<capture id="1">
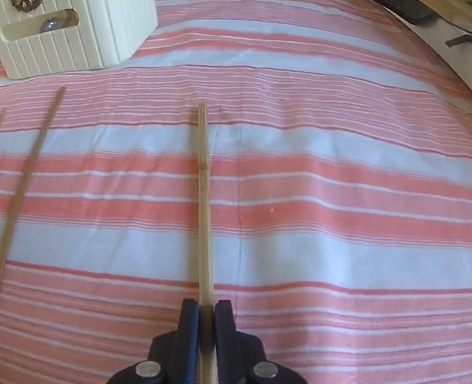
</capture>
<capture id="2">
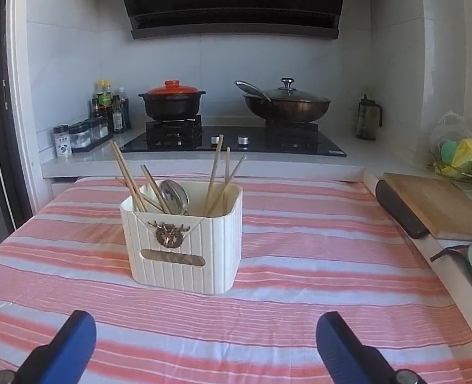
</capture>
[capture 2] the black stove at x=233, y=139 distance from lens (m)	1.08
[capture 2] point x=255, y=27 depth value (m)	1.17
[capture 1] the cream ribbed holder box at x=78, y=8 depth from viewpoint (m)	0.20
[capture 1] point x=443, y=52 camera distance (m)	0.29
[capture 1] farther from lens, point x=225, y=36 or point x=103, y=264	point x=225, y=36
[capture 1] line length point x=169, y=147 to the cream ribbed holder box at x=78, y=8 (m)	0.16
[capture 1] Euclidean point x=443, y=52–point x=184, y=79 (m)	0.32
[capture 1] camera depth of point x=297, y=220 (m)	0.15
